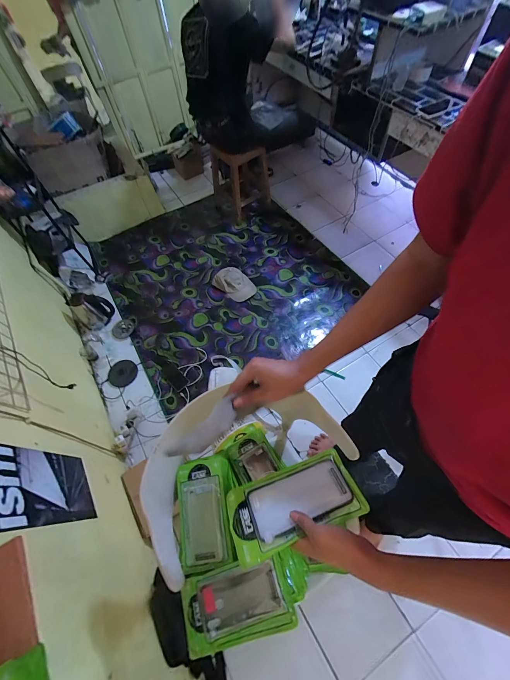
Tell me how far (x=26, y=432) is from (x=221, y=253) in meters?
1.429

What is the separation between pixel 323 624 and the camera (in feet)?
3.248

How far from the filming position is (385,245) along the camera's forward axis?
1791mm

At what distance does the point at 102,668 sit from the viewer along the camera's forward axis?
0.617 metres

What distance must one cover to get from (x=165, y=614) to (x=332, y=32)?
2438 mm

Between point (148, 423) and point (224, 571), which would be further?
point (148, 423)

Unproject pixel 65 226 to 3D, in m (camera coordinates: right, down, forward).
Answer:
(-1.048, -0.632, 1.568)

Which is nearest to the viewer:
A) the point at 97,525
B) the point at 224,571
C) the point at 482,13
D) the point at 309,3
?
the point at 224,571

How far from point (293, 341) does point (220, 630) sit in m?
1.176

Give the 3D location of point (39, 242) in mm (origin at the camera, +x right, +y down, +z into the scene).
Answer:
(-1108, -502, 1452)

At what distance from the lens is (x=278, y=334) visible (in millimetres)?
1555

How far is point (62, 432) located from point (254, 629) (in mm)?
811

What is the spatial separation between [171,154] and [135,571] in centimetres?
259.5

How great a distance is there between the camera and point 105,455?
3.746 feet

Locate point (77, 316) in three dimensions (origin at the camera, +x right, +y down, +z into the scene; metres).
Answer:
(-0.969, -0.126, 1.544)

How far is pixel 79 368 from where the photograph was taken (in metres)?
1.401

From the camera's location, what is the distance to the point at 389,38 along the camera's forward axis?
1149mm

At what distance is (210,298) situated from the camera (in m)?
1.676

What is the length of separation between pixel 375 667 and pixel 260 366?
1.205 metres

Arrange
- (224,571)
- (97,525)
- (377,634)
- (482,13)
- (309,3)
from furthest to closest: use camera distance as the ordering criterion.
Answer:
1. (309,3)
2. (482,13)
3. (377,634)
4. (97,525)
5. (224,571)

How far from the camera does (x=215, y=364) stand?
1457 mm

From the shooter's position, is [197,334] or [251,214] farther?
[251,214]

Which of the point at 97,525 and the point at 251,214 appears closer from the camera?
the point at 97,525
